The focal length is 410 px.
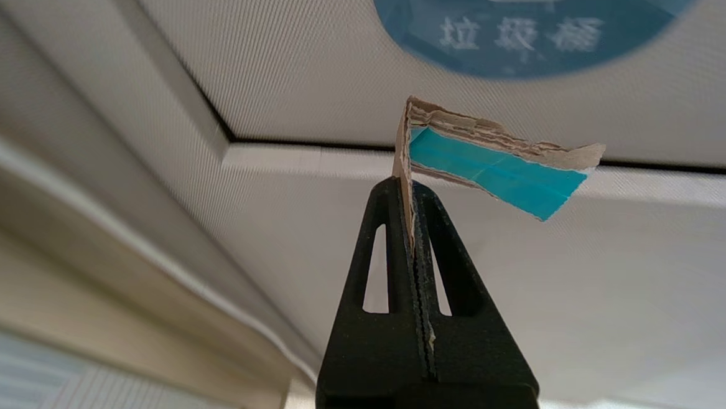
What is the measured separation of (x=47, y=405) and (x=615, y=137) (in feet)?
1.312

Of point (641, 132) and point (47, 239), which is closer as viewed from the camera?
point (641, 132)

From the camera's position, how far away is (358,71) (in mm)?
167

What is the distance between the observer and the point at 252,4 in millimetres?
145

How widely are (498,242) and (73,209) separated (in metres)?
0.239

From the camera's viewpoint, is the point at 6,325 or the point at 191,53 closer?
the point at 191,53

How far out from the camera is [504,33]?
0.142 meters

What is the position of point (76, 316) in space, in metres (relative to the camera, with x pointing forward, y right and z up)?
(0.294, -0.206, -0.081)

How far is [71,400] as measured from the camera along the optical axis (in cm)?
31.5

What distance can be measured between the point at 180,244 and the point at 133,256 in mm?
31

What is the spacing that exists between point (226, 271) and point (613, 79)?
0.959 ft

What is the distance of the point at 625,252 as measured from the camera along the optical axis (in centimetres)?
23.6

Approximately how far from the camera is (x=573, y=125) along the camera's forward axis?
176 mm

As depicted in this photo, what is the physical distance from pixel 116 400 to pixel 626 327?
44.4cm

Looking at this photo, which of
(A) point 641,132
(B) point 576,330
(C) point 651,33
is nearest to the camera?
(C) point 651,33

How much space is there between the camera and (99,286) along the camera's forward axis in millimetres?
287

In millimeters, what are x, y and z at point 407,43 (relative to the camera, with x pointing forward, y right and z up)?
(152, 16, 60)

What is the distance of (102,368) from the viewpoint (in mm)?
337

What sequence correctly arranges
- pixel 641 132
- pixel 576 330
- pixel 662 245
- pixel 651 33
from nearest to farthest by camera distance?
pixel 651 33 → pixel 641 132 → pixel 662 245 → pixel 576 330

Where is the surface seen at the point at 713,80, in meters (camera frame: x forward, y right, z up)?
(0.146, 0.126, 0.045)

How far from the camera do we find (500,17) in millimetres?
137

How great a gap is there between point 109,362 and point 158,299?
78 millimetres
